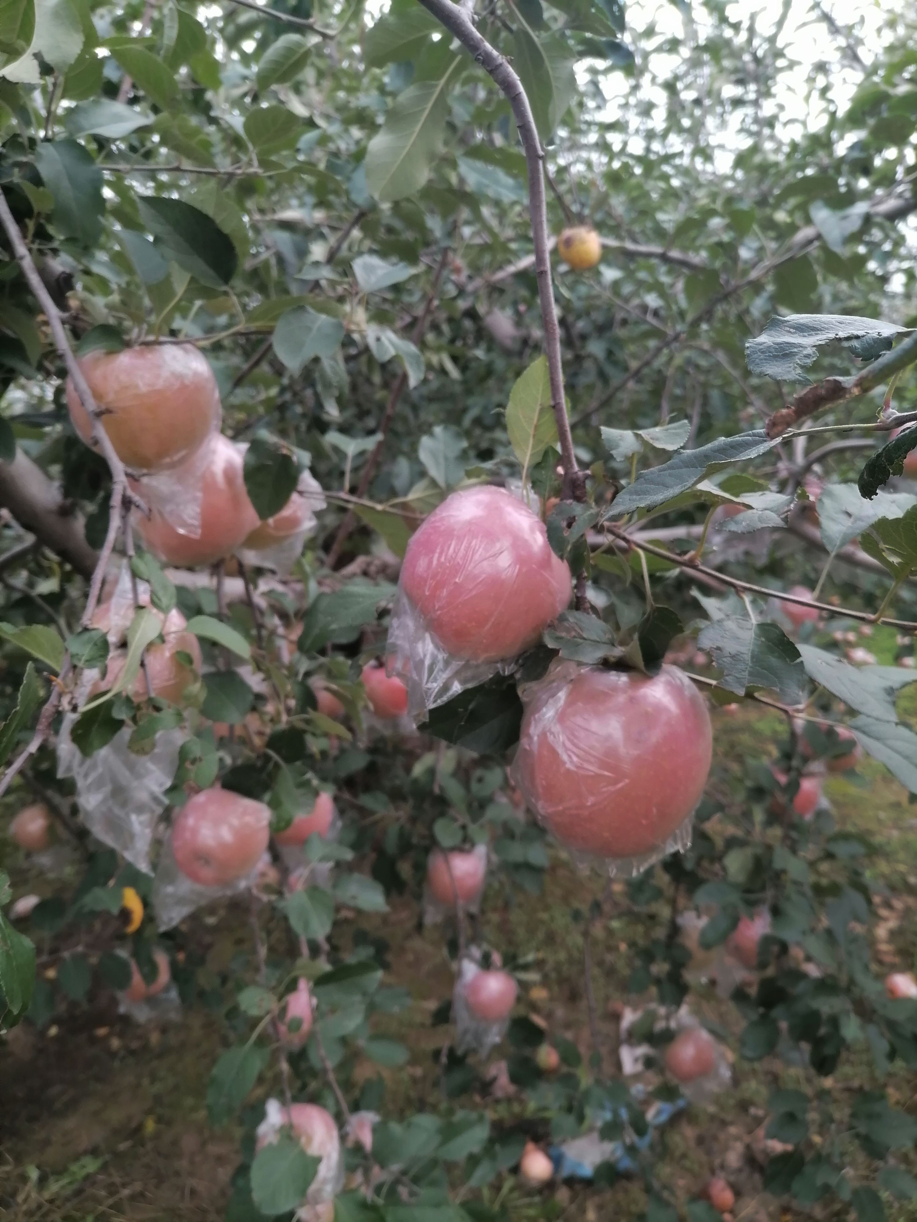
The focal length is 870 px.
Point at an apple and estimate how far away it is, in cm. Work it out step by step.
Pixel: (614, 757)
Opposite edges: (526, 798), (707, 715)
Size in pixels = √((707 − 526)² + (798 − 715)²) = 199 px
Actual size ≈ 9.3 cm
Distance = focal length × actual size / size in pixels = 870 × 9.3 / 199 = 40.7 cm
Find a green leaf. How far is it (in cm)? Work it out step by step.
Pixel: (689, 471)
Opposite edges: (609, 510), (766, 434)
Size in pixels = √((766 − 609)² + (510 − 434)²) = 174 px
Actual size ≈ 6.3 cm
Distance = focal length × actual size / size in pixels = 870 × 6.3 / 174 = 31.5 cm
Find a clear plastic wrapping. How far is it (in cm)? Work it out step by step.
Pixel: (472, 595)
Opposite edges: (411, 715), (519, 500)
Size in pixels = √((519 − 411)² + (715 − 500)²) = 241 px
Actual size ≈ 11.2 cm
Distance = focal length × actual size / size in pixels = 870 × 11.2 / 241 = 40.4 cm
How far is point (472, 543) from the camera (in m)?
0.396
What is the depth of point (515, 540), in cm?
39.7
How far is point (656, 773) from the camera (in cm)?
39.8
